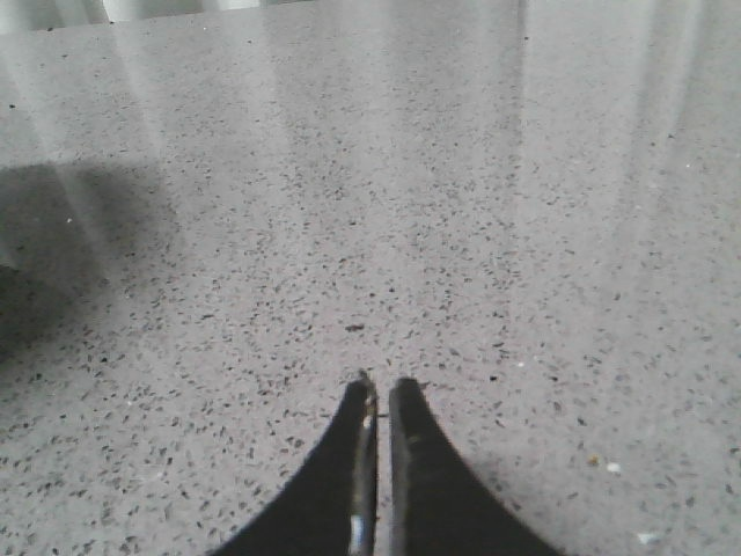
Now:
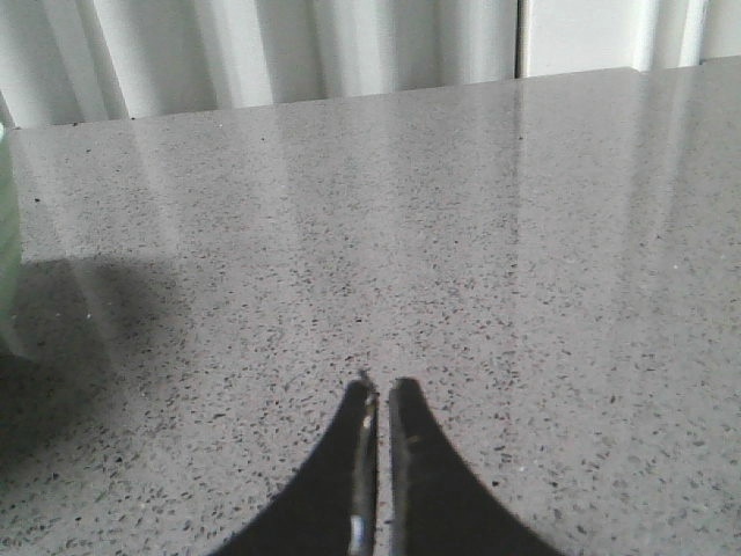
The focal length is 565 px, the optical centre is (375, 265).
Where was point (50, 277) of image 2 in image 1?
[27, 183]
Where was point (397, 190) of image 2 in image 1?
[394, 92]
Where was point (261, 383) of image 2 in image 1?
[250, 285]
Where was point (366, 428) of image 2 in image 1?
on the gripper
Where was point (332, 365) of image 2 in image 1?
[325, 267]
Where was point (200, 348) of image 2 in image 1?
[187, 251]
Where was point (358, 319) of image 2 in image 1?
[352, 222]
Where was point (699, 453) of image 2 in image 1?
[707, 348]
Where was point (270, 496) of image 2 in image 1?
[262, 395]
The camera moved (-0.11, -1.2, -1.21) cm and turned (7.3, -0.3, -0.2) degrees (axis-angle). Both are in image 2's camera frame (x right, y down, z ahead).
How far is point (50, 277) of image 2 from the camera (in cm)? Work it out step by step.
In image 1: (27, 183)
Lens distortion: small
Corrected for the turn = (27, 183) rotated by (-7.3, 0.3, 0.2) degrees = (35, 255)
Shift in y = 255 - 277 = -22 px
Pixels from centre = 255 - 265 = -10 px
Depth = (focal length * move down - pixels from centre * move ahead) / shift = (565 * (-1.2) - (-10) * (-1.21)) / (-22) = (-678 - 12.1) / (-22) = -690.1 / (-22) = 31.4 cm
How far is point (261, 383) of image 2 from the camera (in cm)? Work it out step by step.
In image 1: (250, 285)
Lens distortion: small
Corrected for the turn = (250, 285) rotated by (-7.3, 0.3, 0.2) degrees = (251, 357)
Shift in y = 357 - 383 = -26 px
Pixels from centre = 357 - 265 = 92 px
Depth = (focal length * move down - pixels from centre * move ahead) / shift = (565 * (-1.2) - 92 * (-1.21)) / (-26) = (-678 - (-111.32)) / (-26) = -566.68 / (-26) = 21.8 cm
